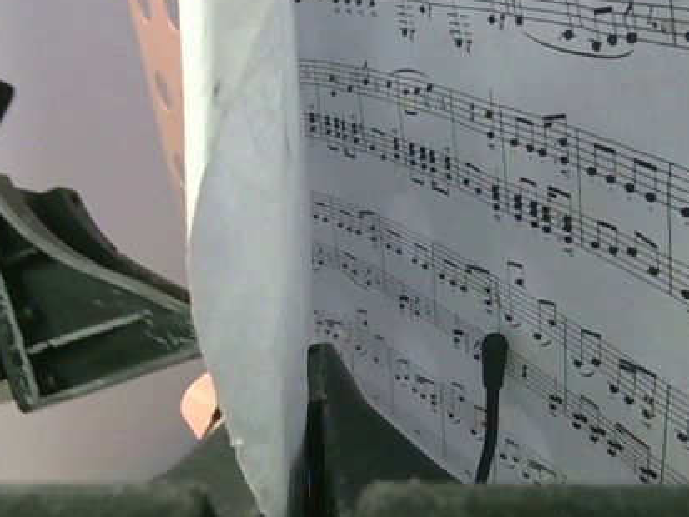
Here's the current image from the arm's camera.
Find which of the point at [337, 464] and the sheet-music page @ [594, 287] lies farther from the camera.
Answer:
The sheet-music page @ [594, 287], I'd say.
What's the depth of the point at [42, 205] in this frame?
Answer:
It's about 34.0 cm away.
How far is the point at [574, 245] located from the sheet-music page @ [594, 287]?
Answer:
Somewhere around 0.9 cm.
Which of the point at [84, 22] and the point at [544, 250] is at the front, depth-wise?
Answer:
The nearer one is the point at [544, 250].
